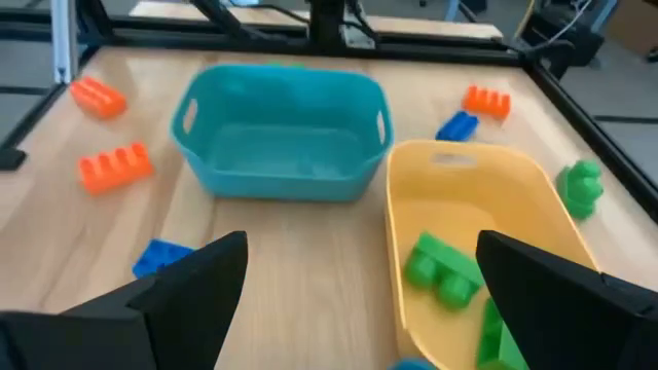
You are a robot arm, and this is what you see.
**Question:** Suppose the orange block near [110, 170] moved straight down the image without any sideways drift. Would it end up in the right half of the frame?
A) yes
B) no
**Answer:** B

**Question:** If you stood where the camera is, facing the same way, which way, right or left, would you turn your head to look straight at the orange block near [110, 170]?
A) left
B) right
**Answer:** A

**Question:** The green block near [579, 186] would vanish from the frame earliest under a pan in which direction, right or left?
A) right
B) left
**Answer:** B

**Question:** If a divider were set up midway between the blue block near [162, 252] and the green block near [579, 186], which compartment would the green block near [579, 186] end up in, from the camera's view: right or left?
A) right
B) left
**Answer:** A

